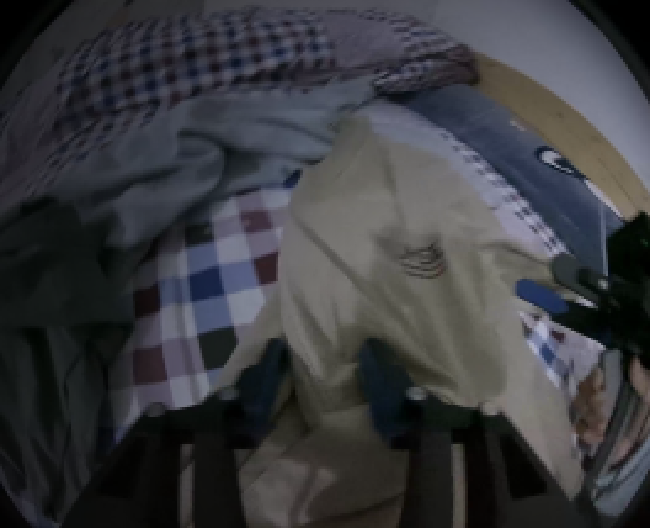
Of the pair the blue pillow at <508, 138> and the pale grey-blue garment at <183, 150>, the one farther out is the blue pillow.
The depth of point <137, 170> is 14.7 centimetres.
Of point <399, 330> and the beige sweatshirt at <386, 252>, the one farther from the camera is the beige sweatshirt at <386, 252>.
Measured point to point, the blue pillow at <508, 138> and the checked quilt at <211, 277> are 79.0 centimetres apart.
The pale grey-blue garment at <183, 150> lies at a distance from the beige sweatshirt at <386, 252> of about 18.6 centimetres.
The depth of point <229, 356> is 13.8 centimetres.
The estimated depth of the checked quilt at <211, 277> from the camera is 16.7 centimetres.
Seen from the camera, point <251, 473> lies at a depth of 9.6 centimetres.
